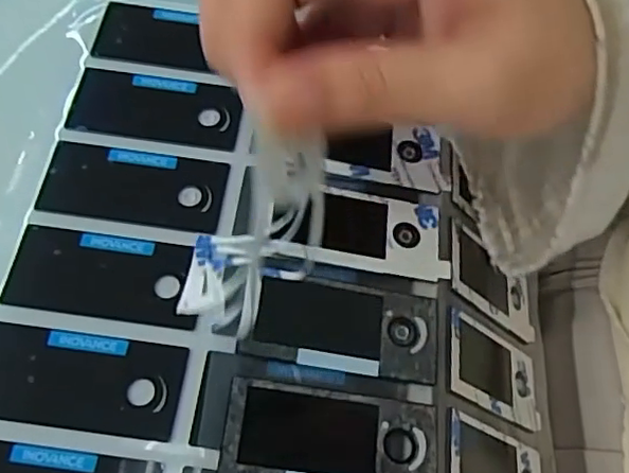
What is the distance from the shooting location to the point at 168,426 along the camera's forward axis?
18.1 centimetres

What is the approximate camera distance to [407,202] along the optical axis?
21.4 cm

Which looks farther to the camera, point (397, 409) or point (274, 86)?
point (397, 409)

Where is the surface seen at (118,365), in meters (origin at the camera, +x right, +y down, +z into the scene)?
(-0.058, 0.038, 0.188)

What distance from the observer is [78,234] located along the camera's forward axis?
0.672 ft

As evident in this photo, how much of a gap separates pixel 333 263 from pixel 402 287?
0.023 metres

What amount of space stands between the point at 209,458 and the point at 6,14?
0.186 m

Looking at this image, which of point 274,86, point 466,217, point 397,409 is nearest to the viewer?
point 274,86

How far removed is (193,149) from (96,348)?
75 millimetres

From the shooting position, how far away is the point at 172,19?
248 mm

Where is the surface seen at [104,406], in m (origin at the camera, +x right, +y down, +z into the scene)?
(-0.060, 0.048, 0.182)

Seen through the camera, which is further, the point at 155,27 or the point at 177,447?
the point at 155,27

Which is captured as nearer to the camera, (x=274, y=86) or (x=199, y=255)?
(x=274, y=86)

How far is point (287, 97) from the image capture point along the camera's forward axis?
0.159m

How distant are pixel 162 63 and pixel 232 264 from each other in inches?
3.60

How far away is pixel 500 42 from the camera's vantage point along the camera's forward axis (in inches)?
6.22

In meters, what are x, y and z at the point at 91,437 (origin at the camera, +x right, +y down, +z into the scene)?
(-0.062, 0.056, 0.178)

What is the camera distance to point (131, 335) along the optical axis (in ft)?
0.629

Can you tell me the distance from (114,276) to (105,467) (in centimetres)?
5.7

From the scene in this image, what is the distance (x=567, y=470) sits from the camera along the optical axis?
0.902ft

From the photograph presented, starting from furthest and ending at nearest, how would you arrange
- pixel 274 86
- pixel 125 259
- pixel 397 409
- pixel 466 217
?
pixel 466 217 > pixel 125 259 > pixel 397 409 > pixel 274 86

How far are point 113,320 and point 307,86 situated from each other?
0.093 meters

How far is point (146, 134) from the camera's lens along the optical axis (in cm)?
22.4
